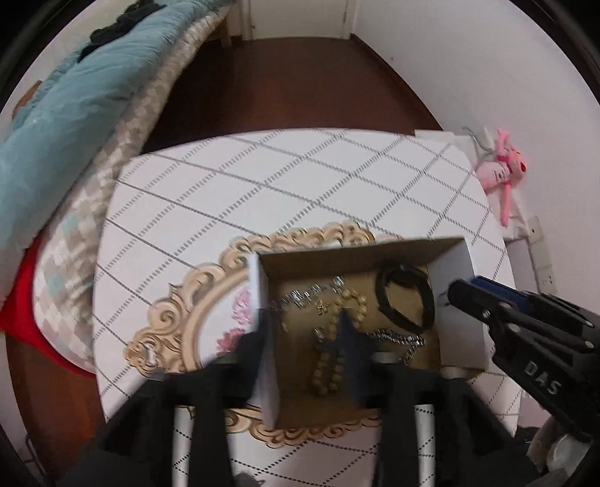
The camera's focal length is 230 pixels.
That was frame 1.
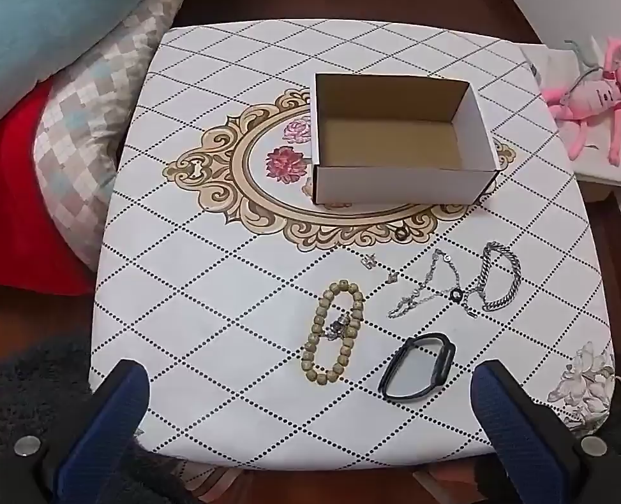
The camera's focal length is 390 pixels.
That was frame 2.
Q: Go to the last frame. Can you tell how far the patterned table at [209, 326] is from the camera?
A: approx. 355 millimetres
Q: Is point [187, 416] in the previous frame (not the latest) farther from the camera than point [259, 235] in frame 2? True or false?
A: false
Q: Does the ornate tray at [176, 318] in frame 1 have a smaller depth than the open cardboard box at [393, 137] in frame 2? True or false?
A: true
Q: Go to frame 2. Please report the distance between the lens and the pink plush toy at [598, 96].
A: approx. 711 millimetres
